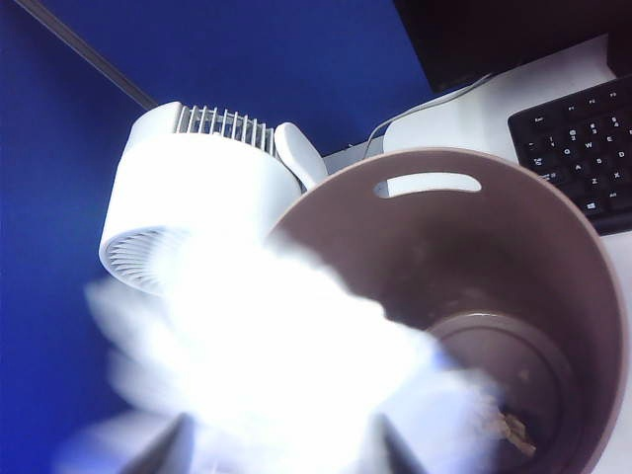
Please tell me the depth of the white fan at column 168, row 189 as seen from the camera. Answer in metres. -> 0.399 m
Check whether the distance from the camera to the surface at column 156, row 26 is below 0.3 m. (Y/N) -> N
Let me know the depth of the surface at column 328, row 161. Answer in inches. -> 27.9 in
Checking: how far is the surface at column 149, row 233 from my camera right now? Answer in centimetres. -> 39.9 cm
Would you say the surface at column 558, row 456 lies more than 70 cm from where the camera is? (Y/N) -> N
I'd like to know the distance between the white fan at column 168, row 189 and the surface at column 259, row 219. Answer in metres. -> 0.084 m
